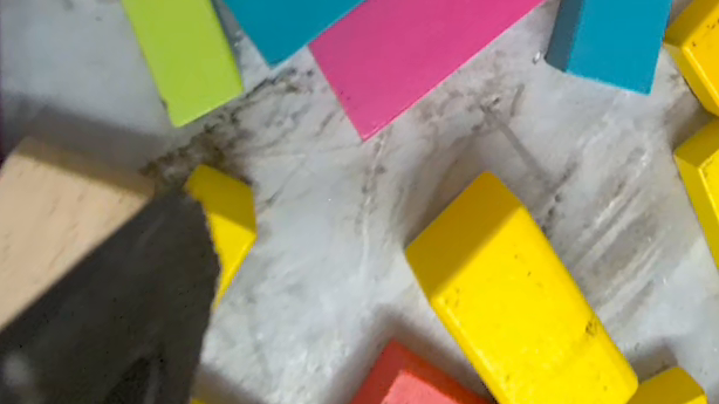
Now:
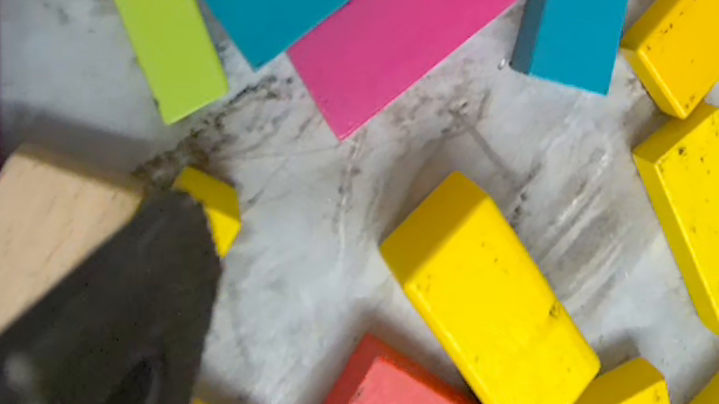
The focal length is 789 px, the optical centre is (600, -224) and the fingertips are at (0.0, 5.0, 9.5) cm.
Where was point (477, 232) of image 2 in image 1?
[510, 243]
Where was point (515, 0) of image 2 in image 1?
out of view
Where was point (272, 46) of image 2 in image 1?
[291, 37]
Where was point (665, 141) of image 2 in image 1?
[710, 143]
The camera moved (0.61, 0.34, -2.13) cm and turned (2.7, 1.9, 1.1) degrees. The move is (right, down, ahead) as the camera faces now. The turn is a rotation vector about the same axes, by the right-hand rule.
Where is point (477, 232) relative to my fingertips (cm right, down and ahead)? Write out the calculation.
In image 1: (510, 243)
Lens distortion: small
Without the rotation = (510, 243) rotated by (-2.7, -1.9, -1.1) degrees = (490, 299)
Disparity in y = 299 - 232 = 67 px
Pixels from centre = 299 - (-224) = 523 px
Depth = (focal length · move down - pixels from centre · move ahead) / disparity = (789 · 0.34 - 523 · (-2.13)) / 67 = (268.26 - (-1113.99)) / 67 = 1382.25 / 67 = 20.6 cm
Right of the camera ≈ -3.2 cm
Down from the camera ≈ 11.1 cm
From the fingertips = (right, down, depth) - fingertips = (-3.2, 11.1, 20.6) - (0.0, 5.0, 9.5) = (-3.2, 6.1, 11.1) cm
Would the fingertips close on that exact spot? no
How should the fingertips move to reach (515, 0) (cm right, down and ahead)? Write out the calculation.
In image 1: out of view, so can't triangulate
Depth ≈ 23.4 cm
Right of the camera ≈ -2.5 cm
Down from the camera ≈ 6.2 cm
From the fingertips = (right, down, depth) - fingertips = (-2.5, 6.2, 23.4) - (0.0, 5.0, 9.5) = (-2.5, 1.2, 13.9) cm
Would the fingertips close on that exact spot? no
